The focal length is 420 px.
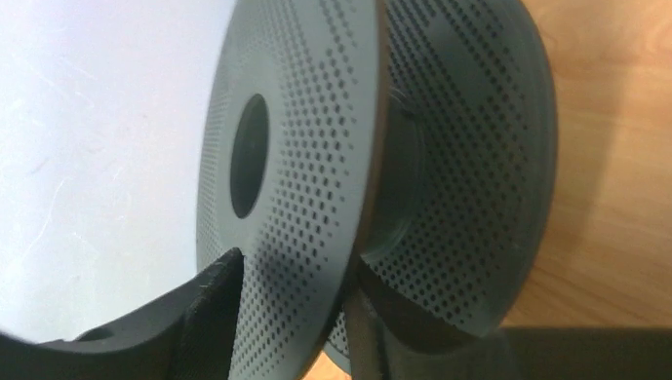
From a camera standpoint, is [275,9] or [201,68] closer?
[275,9]

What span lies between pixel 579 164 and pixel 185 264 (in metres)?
0.474

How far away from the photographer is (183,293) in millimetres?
99

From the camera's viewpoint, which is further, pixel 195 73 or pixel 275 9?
pixel 195 73

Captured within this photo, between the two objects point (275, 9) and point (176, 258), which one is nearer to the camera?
point (275, 9)

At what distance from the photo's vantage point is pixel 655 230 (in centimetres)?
10.1

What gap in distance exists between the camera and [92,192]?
44.4 centimetres

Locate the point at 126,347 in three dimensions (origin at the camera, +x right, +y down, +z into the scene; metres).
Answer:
(-0.032, 0.024, 0.060)

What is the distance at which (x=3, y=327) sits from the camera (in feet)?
1.399

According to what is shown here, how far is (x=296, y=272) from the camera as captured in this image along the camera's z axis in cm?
12.5

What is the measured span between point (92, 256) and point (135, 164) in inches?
4.61

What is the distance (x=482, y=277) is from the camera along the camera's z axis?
5.54 inches

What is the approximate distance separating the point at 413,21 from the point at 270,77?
7.2cm

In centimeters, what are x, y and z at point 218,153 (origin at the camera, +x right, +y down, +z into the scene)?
(-6.4, -2.0, 22.6)

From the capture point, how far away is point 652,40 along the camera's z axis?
0.107m

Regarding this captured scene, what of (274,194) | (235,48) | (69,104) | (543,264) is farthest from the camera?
(69,104)

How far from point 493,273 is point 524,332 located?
110mm

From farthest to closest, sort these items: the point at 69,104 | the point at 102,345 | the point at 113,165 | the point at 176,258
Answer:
the point at 176,258, the point at 113,165, the point at 69,104, the point at 102,345

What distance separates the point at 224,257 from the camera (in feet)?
0.429

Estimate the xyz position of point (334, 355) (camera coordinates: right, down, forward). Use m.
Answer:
(-0.001, 0.086, 0.215)

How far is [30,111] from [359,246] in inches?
17.51

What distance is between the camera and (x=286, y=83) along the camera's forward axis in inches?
5.71

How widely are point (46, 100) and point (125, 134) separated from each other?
3.17 inches
